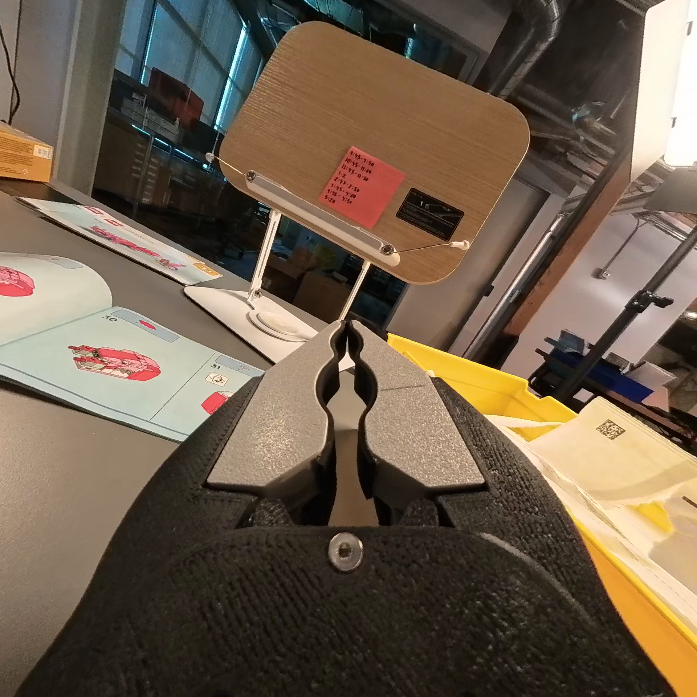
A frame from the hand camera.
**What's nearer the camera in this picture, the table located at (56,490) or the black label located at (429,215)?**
the table

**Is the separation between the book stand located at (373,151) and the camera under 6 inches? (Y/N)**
N

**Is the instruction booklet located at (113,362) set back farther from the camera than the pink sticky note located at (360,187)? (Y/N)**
N

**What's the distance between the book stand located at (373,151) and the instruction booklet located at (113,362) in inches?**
about 13.9 inches

